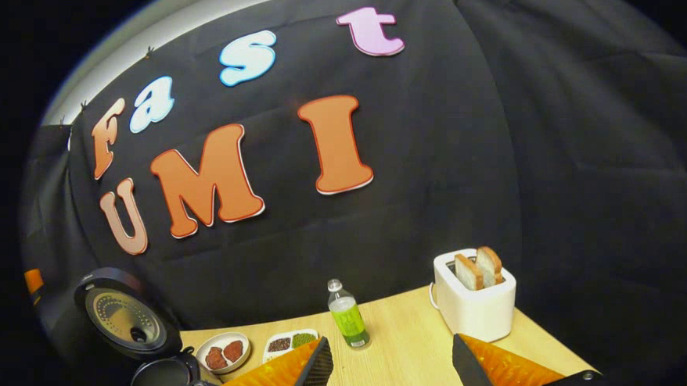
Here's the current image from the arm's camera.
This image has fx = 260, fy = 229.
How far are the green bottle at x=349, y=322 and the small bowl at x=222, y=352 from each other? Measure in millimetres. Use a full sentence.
In the real scene, the green bottle at x=349, y=322 and the small bowl at x=222, y=352 are separated by 451 mm, point to point.

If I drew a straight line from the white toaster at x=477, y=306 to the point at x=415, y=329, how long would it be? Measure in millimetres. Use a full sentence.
A straight line from the white toaster at x=477, y=306 to the point at x=415, y=329 would be 227 mm long.

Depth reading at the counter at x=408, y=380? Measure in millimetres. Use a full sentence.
The range from the camera to the counter at x=408, y=380 is 319 mm.

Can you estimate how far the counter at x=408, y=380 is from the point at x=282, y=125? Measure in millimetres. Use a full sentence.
The distance of the point at x=282, y=125 from the counter at x=408, y=380 is about 759 mm.

